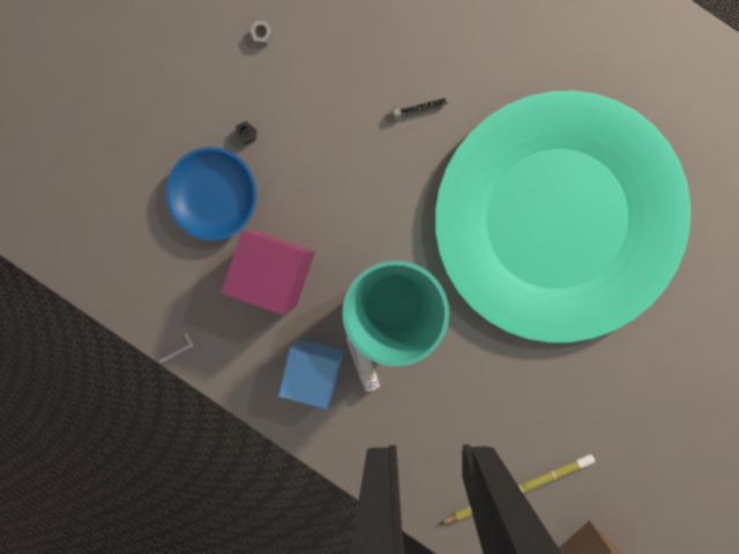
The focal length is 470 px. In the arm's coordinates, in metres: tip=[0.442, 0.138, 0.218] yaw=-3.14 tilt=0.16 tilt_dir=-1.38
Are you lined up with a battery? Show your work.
Battery: at (364, 368)
Where the gripper would land: (402, 300)
Offset right in the image ≈ -0.033 m
Offset up in the image ≈ -0.057 m
Image right, in the arm's axes = (cos(yaw), sin(yaw)) = (cos(-3.14), sin(-3.14)) = (-1.000, -0.002)
Image up, in the arm's axes = (-sin(yaw), cos(yaw)) = (0.002, -1.000)
Move = offset right × image right + offset up × image up = -0.033 × (-1.000, -0.002) + (-0.057) × (0.002, -1.000) = (0.033, 0.057) m
Goal = tip + move = (0.442, 0.138) + (0.033, 0.057) = (0.475, 0.195) m
Length of the move = √(0.033² + 0.057²) = 0.066 m
Lined up (within 0.02 m)? 0.066 ≥ 0.02, so no
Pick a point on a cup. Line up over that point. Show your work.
Cup: at (395, 313)
Where the gripper would land: (402, 300)
Offset right in the image ≈ -0.006 m
Offset up in the image ≈ -0.011 m
Image right, in the arm's axes = (cos(yaw), sin(yaw)) = (cos(-3.14), sin(-3.14)) = (-1.000, -0.002)
Image up, in the arm's axes = (-sin(yaw), cos(yaw)) = (0.002, -1.000)
Move = offset right × image right + offset up × image up = -0.006 × (-1.000, -0.002) + (-0.011) × (0.002, -1.000) = (0.006, 0.011) m
Goal = tip + move = (0.442, 0.138) + (0.006, 0.011) = (0.448, 0.149) m
Length of the move = √(0.006² + 0.011²) = 0.013 m
Lined up before moving (within 0.02 m)? 0.013 < 0.02, so yes
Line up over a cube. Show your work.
Cube: at (311, 373)
Where the gripper would land: (402, 300)
Offset right in the image ≈ -0.074 m
Offset up in the image ≈ -0.054 m
Image right, in the arm's axes = (cos(yaw), sin(yaw)) = (cos(-3.14), sin(-3.14)) = (-1.000, -0.002)
Image up, in the arm's axes = (-sin(yaw), cos(yaw)) = (0.002, -1.000)
Move = offset right × image right + offset up × image up = -0.074 × (-1.000, -0.002) + (-0.054) × (0.002, -1.000) = (0.074, 0.054) m
Goal = tip + move = (0.442, 0.138) + (0.074, 0.054) = (0.516, 0.192) m
Length of the move = √(0.074² + 0.054²) = 0.092 m
Lined up before moving (within 0.02 m)? 0.092 ≥ 0.02, so no
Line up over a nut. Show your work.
Nut: at (241, 128)
Where the gripper would land: (402, 300)
Offset right in the image ≈ -0.135 m
Offset up in the image ≈ 0.149 m
Image right, in the arm's axes = (cos(yaw), sin(yaw)) = (cos(-3.14), sin(-3.14)) = (-1.000, -0.002)
Image up, in the arm's axes = (-sin(yaw), cos(yaw)) = (0.002, -1.000)
Move = offset right × image right + offset up × image up = -0.135 × (-1.000, -0.002) + 0.149 × (0.002, -1.000) = (0.135, -0.149) m
Goal = tip + move = (0.442, 0.138) + (0.135, -0.149) = (0.577, -0.011) m
Length of the move = √(0.135² + (-0.149)²) = 0.201 m
Lined up before moving (within 0.02 m)? 0.201 ≥ 0.02, so no
